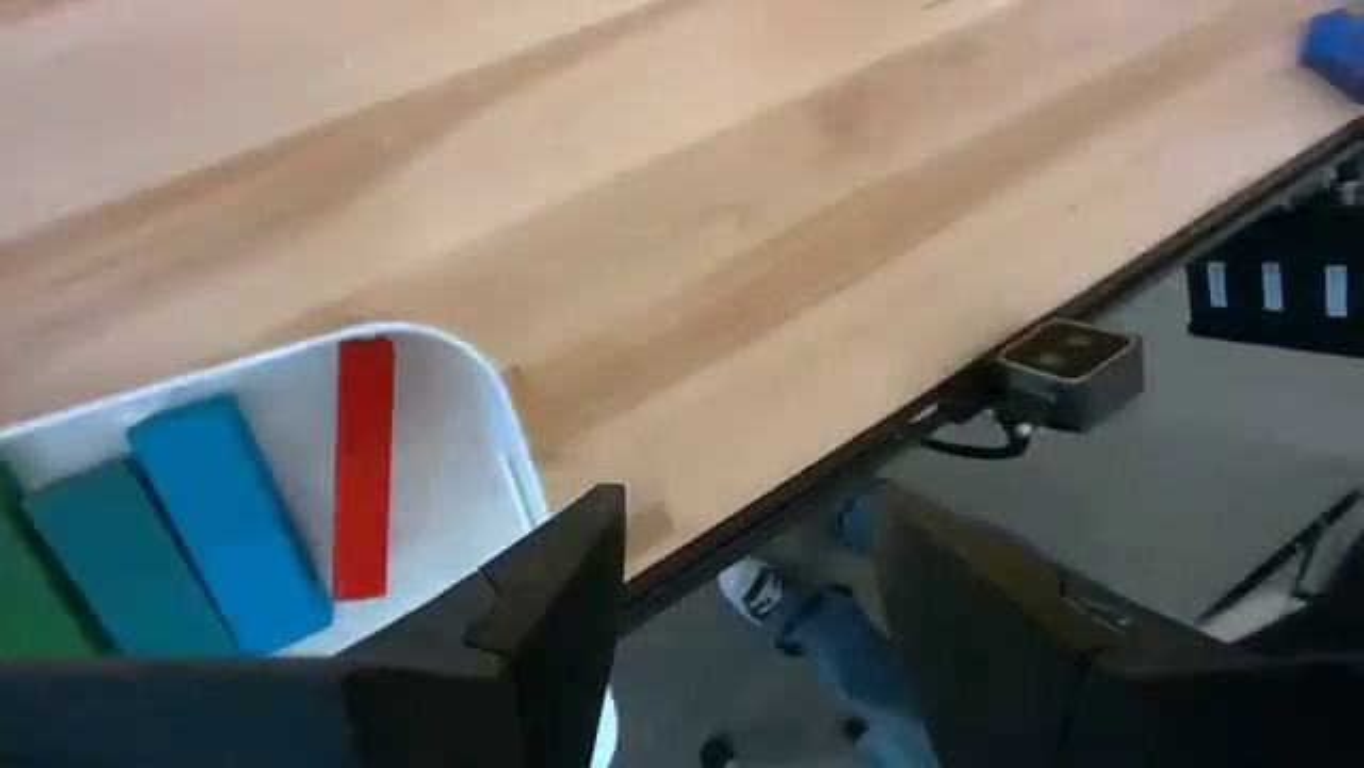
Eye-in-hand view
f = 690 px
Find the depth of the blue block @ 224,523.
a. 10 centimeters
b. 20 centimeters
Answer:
b.
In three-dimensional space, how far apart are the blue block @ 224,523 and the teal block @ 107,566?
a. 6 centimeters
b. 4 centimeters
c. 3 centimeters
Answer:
c.
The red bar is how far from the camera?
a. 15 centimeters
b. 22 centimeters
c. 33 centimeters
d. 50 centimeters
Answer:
b.
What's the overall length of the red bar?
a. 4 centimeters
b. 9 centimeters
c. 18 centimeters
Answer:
b.
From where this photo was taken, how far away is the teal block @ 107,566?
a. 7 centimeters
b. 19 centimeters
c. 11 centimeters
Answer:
b.
